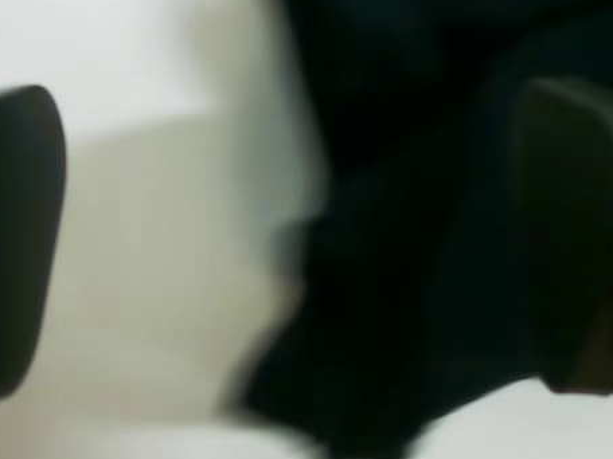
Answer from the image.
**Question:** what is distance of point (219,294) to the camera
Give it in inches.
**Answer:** 6.5 in

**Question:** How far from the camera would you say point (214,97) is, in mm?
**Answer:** 154 mm

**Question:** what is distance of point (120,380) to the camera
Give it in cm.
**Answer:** 17.3 cm

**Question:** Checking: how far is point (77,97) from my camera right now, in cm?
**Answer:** 15.7 cm

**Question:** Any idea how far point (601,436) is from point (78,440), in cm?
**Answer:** 12.1 cm

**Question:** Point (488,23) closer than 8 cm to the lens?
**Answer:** no

